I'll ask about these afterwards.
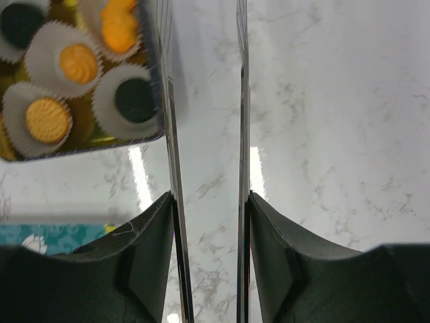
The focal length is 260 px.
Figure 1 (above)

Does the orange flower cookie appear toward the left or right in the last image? left
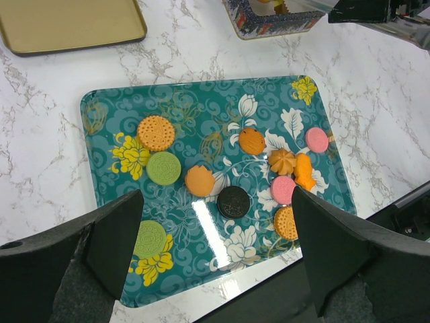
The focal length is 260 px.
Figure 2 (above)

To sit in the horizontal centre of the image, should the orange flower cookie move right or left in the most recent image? left
